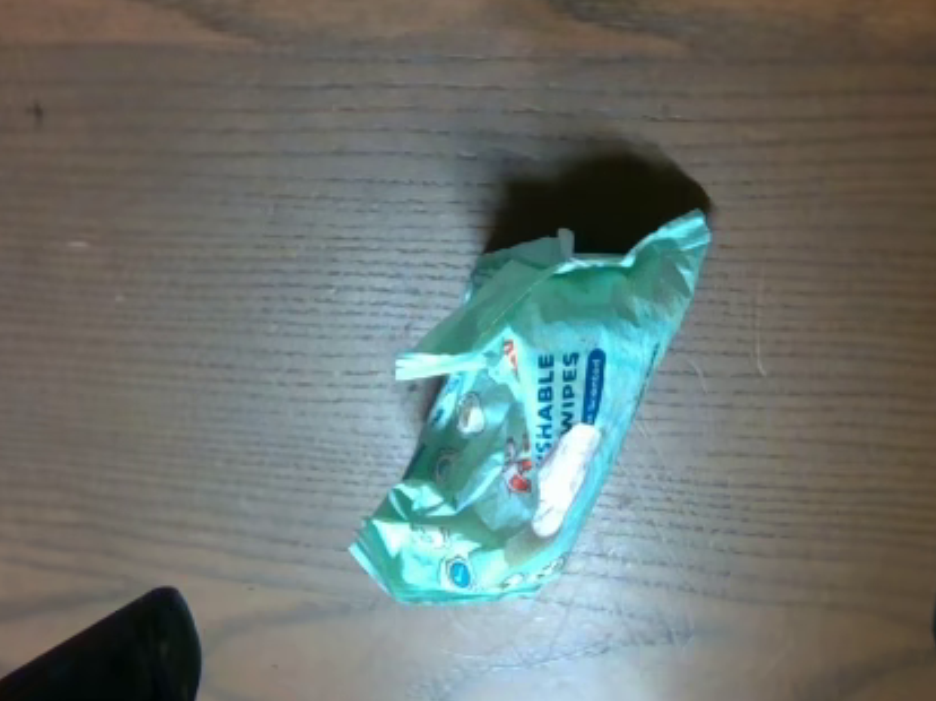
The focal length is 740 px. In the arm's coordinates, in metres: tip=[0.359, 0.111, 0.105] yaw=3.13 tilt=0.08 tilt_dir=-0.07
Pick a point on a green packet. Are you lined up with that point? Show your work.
Green packet: at (552, 342)
Where the gripper would land: (570, 391)
Offset right in the image ≈ -0.004 m
Offset up in the image ≈ 0.011 m
Image right, in the arm's axes = (cos(yaw), sin(yaw)) = (cos(3.13), sin(3.13)) = (-1.000, 0.012)
Image up, in the arm's axes = (-sin(yaw), cos(yaw)) = (-0.012, -1.000)
Move = offset right × image right + offset up × image up = -0.004 × (-1.000, 0.012) + 0.011 × (-0.012, -1.000) = (0.004, -0.011) m
New position = tip + move = (0.359, 0.111) + (0.004, -0.011) = (0.363, 0.100) m
Distance to move = √(0.004² + (-0.011)²) = 0.012 m
Lined up (within 0.02 m)? 0.012 < 0.02, so yes
